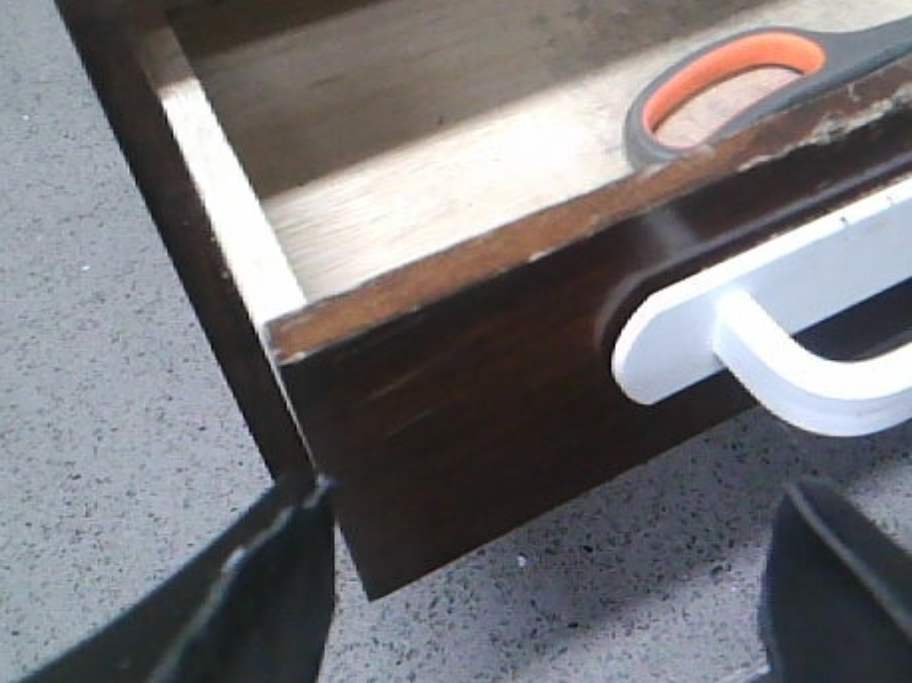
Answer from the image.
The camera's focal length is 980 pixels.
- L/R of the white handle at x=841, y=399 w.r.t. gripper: right
